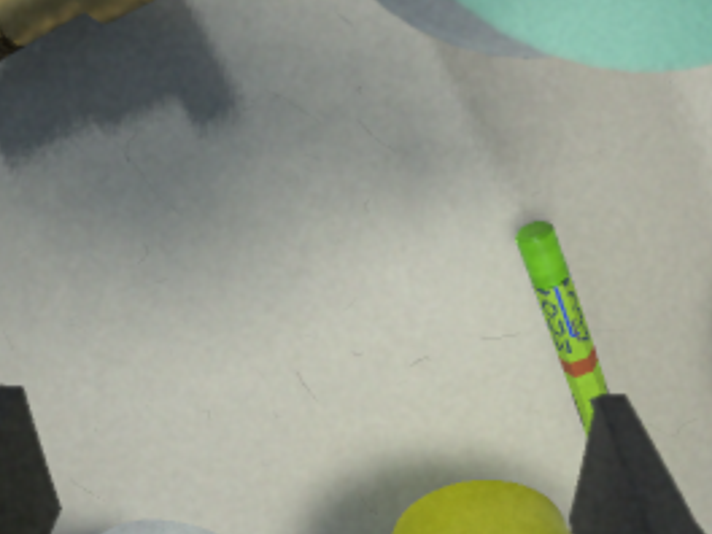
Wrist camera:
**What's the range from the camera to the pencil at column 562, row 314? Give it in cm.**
The camera is 18.1 centimeters from the pencil at column 562, row 314.

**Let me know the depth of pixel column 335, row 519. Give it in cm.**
Close to 22.9 centimeters.

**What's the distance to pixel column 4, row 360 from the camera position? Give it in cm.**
Maybe 20.8 centimeters.

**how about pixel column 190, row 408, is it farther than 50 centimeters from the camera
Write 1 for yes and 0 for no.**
0

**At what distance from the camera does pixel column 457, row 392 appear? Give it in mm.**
204 millimeters or so.

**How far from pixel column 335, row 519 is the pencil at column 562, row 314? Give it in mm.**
Around 101 millimeters.

